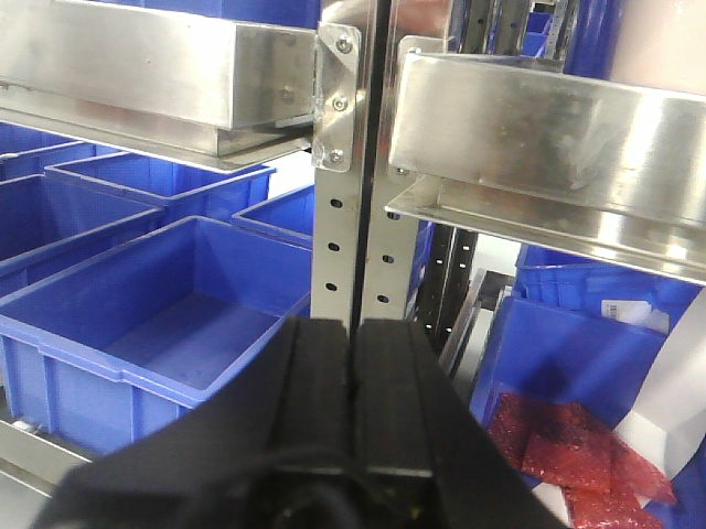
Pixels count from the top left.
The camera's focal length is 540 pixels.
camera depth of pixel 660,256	13 inches
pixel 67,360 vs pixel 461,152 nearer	Pixel 461,152
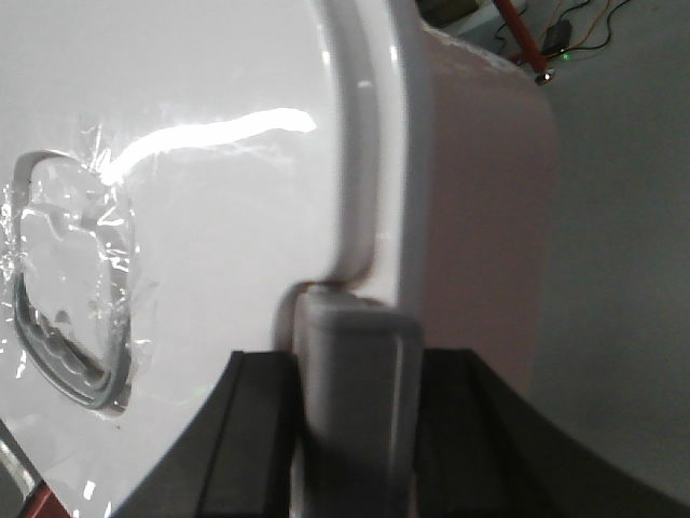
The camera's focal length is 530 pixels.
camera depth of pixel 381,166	4 inches
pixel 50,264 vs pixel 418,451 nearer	Pixel 418,451
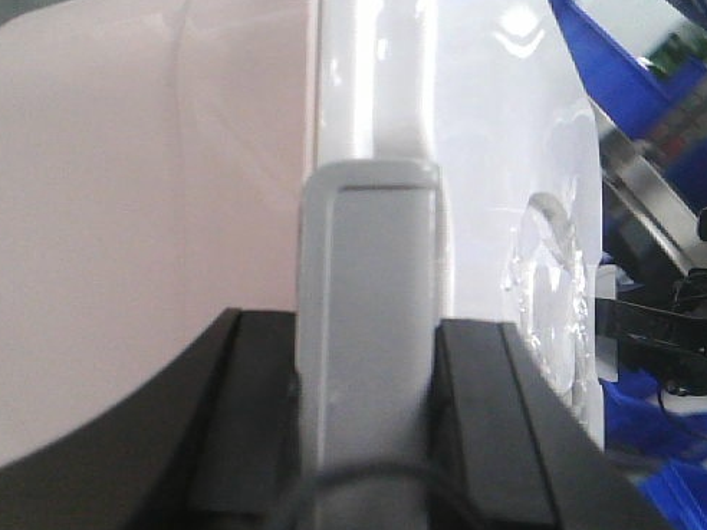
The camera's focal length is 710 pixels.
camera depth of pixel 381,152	4 inches
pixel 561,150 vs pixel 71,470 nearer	Pixel 71,470
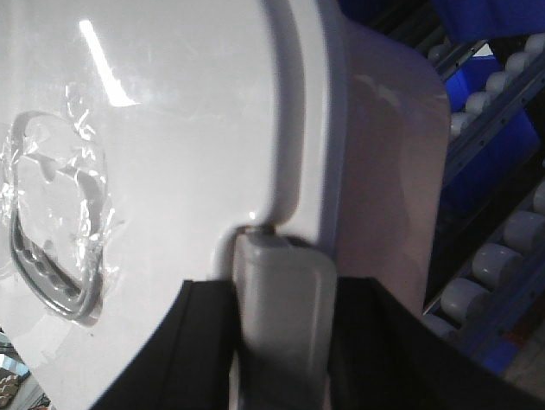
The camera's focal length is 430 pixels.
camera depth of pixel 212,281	4 inches
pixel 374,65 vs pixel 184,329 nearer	Pixel 184,329
